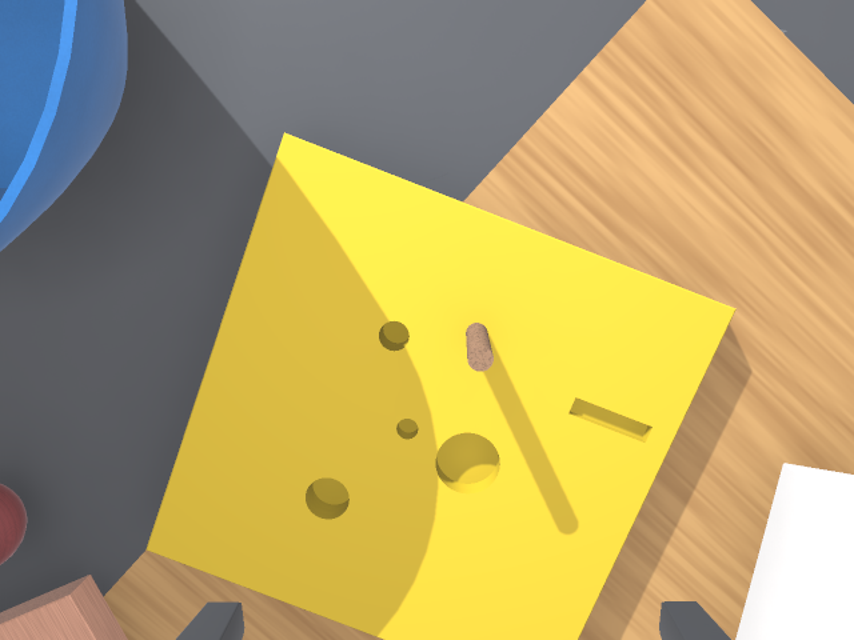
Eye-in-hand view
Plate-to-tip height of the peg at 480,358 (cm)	3.9
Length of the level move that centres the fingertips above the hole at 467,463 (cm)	1.0
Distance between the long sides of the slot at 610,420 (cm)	0.6
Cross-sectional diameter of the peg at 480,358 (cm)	0.8
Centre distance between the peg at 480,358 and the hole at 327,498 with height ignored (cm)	8.1
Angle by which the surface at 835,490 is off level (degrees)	90
